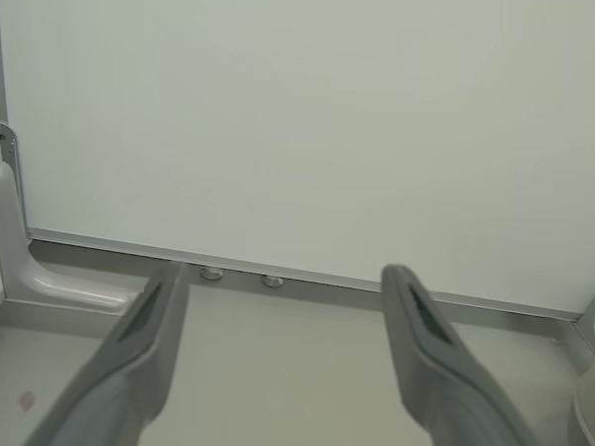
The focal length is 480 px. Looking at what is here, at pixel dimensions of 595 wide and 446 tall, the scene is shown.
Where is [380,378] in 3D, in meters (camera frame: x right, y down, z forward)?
(0.128, 0.237, 0.722)

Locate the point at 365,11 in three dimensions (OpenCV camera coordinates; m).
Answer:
(0.079, -0.243, 0.565)

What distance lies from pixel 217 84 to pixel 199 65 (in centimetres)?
3.0

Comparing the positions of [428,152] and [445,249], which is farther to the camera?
[445,249]

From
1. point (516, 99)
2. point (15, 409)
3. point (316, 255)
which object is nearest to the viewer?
point (15, 409)

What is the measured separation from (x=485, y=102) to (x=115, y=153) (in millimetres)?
488

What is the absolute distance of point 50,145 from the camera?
0.62m

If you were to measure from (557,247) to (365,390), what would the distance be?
38.4 cm

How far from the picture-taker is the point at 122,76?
0.58 meters

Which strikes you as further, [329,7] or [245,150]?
[245,150]

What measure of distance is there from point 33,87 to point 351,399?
0.59 meters

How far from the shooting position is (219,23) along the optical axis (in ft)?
1.83

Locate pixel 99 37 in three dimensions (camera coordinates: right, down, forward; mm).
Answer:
(-228, -216, 553)

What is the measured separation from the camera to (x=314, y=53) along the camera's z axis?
0.58 m

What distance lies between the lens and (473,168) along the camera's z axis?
0.69m

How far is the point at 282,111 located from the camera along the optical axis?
62.1 cm

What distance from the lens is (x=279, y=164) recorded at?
0.66 metres

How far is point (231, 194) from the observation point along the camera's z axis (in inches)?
26.76

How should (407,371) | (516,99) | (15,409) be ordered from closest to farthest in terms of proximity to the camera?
(407,371) → (15,409) → (516,99)

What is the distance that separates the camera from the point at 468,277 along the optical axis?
798mm

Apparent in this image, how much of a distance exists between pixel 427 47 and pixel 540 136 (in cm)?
21.2

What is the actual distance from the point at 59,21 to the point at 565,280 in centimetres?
84.1
